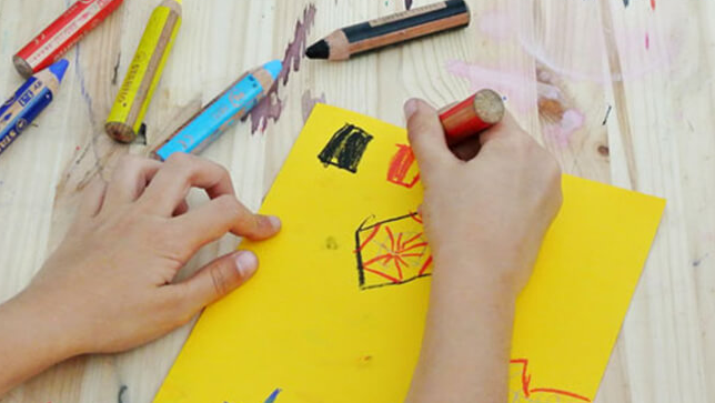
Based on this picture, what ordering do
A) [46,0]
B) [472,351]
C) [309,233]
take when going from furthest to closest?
[46,0] → [309,233] → [472,351]

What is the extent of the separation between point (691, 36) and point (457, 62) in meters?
0.19

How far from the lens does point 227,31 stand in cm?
77

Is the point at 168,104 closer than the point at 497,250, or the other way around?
the point at 497,250

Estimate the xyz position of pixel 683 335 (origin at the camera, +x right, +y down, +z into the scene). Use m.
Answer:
(0.22, 0.09, 0.60)

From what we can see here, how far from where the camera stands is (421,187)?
686 mm

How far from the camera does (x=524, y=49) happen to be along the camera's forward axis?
2.42 ft

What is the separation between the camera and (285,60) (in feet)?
2.46

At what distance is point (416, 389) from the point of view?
57 cm

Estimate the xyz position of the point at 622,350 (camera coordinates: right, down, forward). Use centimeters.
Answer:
(18, 10, 60)

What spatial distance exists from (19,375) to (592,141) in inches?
17.6

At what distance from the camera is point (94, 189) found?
69 centimetres

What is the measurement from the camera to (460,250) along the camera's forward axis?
61 cm

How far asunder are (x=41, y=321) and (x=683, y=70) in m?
0.52

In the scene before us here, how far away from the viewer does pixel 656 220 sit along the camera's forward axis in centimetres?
65

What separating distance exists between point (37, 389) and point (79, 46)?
0.30 metres

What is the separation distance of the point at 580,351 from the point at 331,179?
0.74 feet

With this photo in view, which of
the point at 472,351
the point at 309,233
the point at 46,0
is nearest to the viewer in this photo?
the point at 472,351

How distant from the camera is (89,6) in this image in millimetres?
766

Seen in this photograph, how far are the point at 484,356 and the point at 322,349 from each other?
4.5 inches

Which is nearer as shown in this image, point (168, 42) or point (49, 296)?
point (49, 296)

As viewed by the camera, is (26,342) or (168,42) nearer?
(26,342)

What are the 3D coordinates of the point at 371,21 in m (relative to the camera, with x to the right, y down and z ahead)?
(0.01, -0.15, 0.75)
